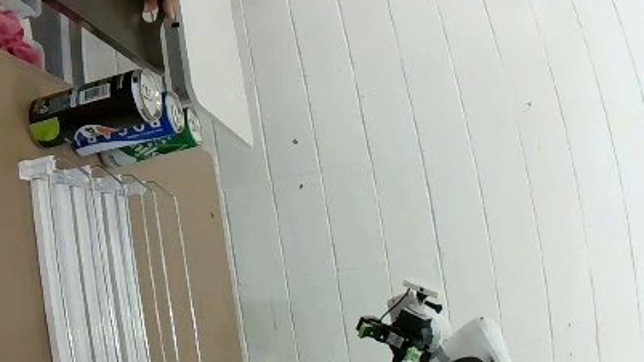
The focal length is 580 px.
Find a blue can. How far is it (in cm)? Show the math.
Position in the image: (92, 140)
Endpoints: (78, 152), (181, 108)
Size in pixels = √((181 − 78)² + (152 − 108)²) = 112 px
Physical size ≈ 13.2 cm
Depth = focal length × physical size ÷ size in pixels = 580 × 13.2 ÷ 112 = 68.4 cm
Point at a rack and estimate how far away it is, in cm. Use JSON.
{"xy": [109, 228], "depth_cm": 71.6}
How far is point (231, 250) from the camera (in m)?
2.204
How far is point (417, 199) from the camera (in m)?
2.052
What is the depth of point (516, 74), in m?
1.975
